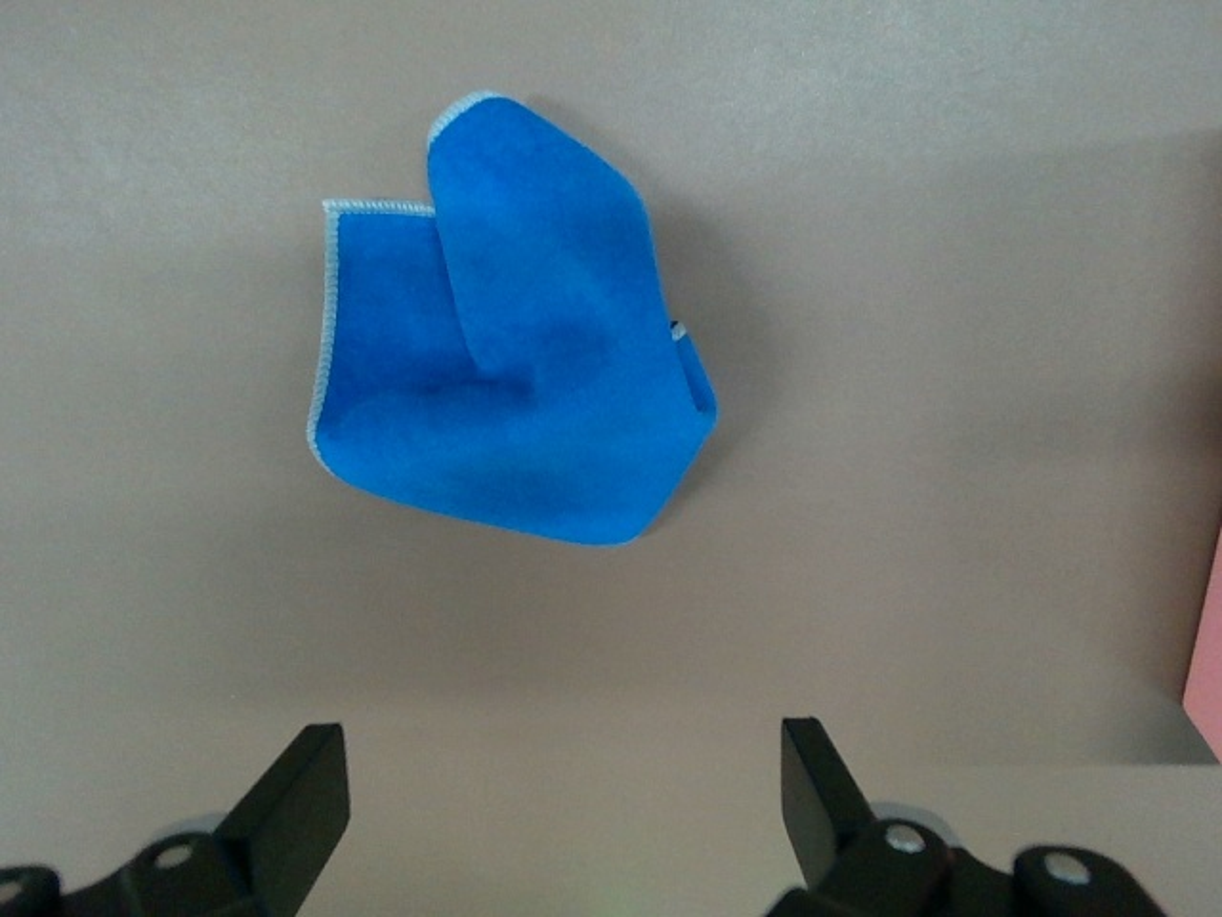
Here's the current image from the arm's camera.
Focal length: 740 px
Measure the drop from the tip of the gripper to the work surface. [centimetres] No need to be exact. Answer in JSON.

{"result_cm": 22}

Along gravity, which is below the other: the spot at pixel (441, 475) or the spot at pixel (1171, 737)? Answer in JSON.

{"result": "spot at pixel (1171, 737)"}

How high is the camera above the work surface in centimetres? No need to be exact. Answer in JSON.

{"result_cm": 35}

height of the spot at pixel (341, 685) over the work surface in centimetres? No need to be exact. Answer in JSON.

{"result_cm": 0}

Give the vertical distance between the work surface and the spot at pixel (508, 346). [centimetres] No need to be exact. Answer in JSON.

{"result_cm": 3}

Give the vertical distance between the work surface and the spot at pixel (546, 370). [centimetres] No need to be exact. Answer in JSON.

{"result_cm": 5}

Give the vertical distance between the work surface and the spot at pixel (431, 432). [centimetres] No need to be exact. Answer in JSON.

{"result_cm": 5}

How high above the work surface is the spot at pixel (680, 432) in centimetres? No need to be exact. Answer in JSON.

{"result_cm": 5}

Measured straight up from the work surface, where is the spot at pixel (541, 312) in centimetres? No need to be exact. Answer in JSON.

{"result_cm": 4}

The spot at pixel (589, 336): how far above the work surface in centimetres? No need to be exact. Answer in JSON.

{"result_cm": 5}

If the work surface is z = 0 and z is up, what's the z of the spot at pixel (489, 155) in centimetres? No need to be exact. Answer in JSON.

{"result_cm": 4}

